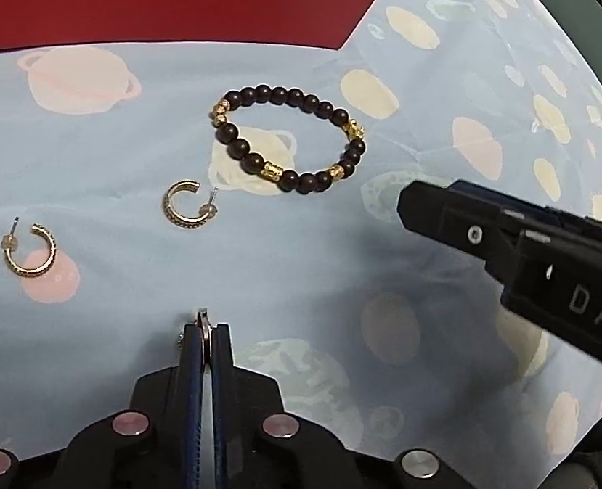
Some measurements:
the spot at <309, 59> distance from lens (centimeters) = 22.1
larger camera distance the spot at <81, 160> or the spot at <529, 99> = spot at <529, 99>
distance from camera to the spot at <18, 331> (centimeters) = 11.4
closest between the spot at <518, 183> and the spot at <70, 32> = spot at <70, 32>
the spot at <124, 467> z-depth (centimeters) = 6.8
